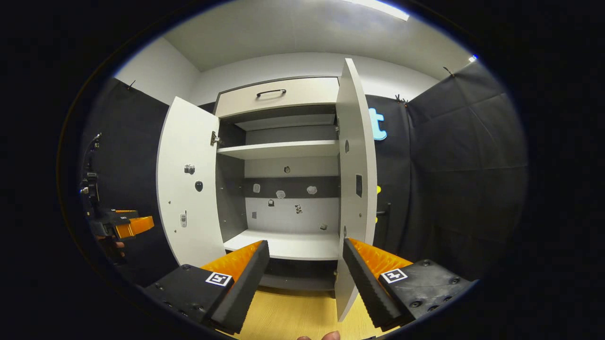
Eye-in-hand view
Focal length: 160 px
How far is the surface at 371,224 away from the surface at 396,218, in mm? 805 millimetres
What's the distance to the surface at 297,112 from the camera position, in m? 0.496 metres
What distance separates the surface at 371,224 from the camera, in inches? 7.0 inches
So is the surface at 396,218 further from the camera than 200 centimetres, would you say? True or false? false
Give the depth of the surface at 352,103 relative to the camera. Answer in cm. 22.0 centimetres
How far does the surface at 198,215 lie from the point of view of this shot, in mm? 374 millimetres
